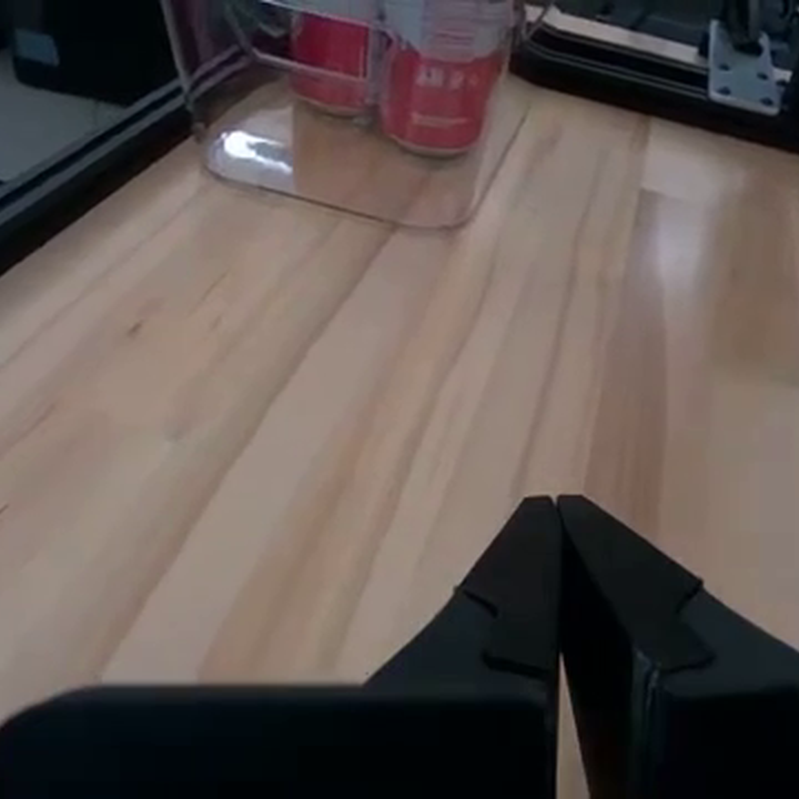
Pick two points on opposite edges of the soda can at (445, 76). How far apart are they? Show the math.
Real span ~ 6.2 cm
Opposite edges: (386, 73), (501, 79)
Span in the image = sqrt((501 - 386)**2 + (79 - 73)**2) = 115 px
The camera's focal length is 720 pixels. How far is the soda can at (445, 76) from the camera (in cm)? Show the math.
Distance = focal length * real span / span in the image = 720 * 6.2 / 115 = 38.8 cm
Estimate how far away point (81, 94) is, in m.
2.198
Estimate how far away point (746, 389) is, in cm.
31.5
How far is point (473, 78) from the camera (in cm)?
37.2
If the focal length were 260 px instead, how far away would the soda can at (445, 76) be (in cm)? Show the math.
Distance = focal length * real span / span in the image = 260 * 6.2 / 115 = 14.0 cm
